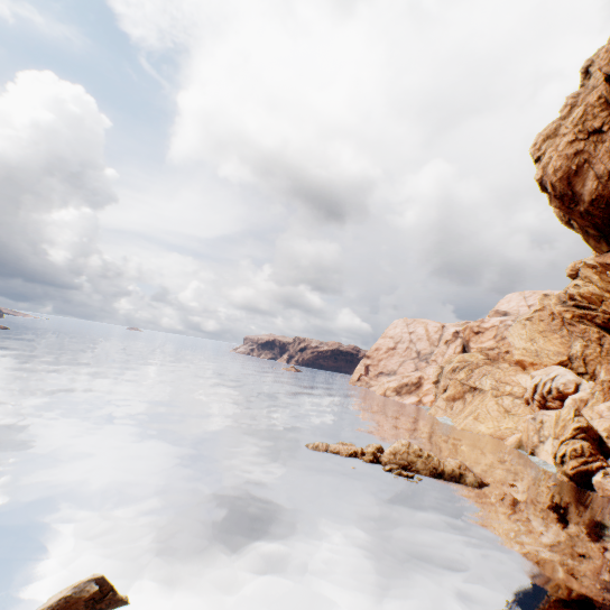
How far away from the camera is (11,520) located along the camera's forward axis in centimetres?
1676

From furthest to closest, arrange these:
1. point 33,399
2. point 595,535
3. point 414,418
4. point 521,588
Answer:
point 414,418, point 33,399, point 595,535, point 521,588

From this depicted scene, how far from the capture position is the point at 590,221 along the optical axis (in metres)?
24.0

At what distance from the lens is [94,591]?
12.6m

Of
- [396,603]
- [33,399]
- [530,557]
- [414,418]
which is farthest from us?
[414,418]

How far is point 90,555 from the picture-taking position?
15393 millimetres

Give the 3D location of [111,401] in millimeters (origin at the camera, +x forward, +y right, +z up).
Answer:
(43473, -23810, -11927)

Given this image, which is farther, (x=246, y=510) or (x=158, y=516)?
(x=246, y=510)

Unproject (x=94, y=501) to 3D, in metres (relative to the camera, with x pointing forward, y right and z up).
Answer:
(19.75, -11.74, -10.97)

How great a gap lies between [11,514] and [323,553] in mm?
15610

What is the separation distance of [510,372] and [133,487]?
74.9 meters

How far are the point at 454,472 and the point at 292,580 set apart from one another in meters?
23.7

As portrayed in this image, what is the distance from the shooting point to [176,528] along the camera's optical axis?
18.6m

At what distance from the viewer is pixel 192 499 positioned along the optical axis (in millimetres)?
22094

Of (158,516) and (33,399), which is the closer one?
(158,516)

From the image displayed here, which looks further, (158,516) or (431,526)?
(431,526)

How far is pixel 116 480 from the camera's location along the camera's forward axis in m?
22.8

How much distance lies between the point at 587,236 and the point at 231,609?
31101 millimetres

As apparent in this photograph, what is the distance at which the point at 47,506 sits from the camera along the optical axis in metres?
18.5

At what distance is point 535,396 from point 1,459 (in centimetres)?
7014

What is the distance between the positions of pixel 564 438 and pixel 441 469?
18.8 m

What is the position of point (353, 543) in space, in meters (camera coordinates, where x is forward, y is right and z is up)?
(20.28, 2.68, -13.35)

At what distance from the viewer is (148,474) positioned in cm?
2454
